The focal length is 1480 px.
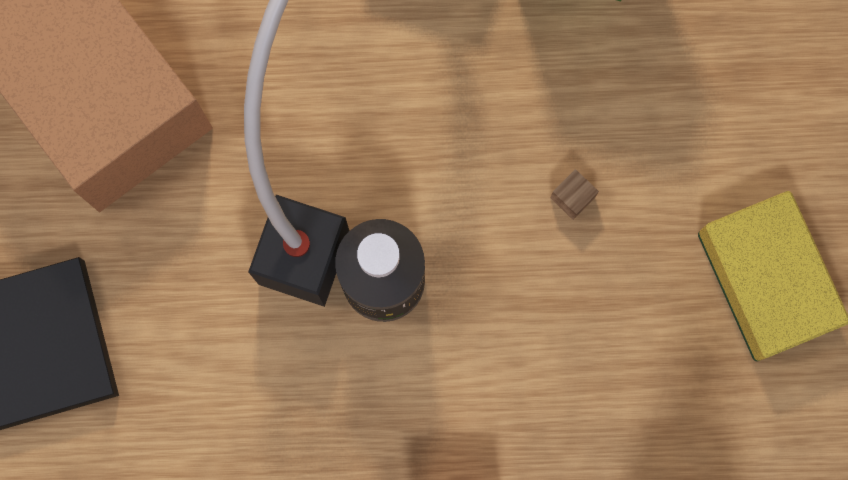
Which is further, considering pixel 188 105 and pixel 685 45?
pixel 685 45

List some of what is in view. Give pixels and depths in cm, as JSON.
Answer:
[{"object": "bottle", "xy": [381, 269], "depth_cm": 105.3}]

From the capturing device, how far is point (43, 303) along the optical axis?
116.5cm

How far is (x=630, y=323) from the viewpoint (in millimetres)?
1183

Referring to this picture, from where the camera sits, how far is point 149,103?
1.120 meters

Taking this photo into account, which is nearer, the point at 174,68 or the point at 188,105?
the point at 188,105

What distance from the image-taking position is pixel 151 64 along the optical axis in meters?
1.125

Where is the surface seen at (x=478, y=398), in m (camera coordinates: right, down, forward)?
(0.043, 0.126, 1.174)

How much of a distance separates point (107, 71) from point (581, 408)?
0.453m

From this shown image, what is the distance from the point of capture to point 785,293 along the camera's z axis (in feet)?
3.767

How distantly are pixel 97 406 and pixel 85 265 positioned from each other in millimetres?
114

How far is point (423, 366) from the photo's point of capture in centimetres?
117.8

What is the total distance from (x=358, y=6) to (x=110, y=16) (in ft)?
0.691

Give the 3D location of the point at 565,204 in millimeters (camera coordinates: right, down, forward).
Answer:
(113, -28, 1175)

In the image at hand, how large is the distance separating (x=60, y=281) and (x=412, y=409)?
0.973ft

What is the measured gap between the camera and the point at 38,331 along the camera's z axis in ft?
3.811

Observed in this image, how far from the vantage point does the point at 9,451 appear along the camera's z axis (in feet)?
3.830
